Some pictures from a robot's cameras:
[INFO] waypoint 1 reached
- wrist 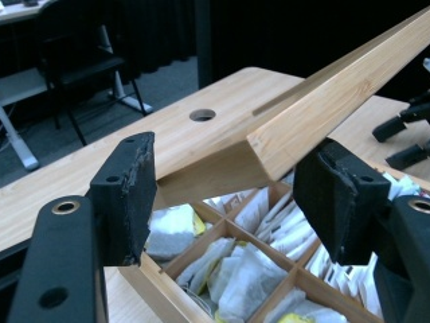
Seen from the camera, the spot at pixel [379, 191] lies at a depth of 7.6 centimetres.
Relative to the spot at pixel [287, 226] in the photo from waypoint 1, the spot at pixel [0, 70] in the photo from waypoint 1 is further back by 159.2 centimetres.
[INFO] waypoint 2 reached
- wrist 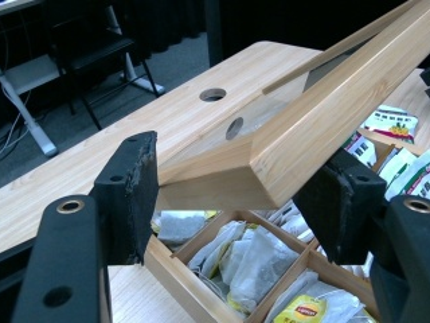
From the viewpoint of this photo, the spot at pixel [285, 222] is 23.1 centimetres away.
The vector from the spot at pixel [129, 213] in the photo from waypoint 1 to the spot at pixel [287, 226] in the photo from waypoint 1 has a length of 18.5 centimetres.
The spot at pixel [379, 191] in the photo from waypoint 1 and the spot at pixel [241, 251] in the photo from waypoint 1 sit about 16.1 centimetres from each other.
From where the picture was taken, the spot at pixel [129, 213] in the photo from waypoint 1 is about 8.0 centimetres away.
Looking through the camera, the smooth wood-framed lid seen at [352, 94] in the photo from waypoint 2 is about 8.7 centimetres away.
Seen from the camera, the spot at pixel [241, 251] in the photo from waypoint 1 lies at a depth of 22.3 centimetres.
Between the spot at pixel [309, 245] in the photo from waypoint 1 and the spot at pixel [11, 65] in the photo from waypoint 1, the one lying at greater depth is the spot at pixel [11, 65] in the photo from waypoint 1.
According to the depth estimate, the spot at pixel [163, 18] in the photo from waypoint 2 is 252.3 centimetres from the camera.
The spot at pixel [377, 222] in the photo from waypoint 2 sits 7.7 centimetres from the camera.
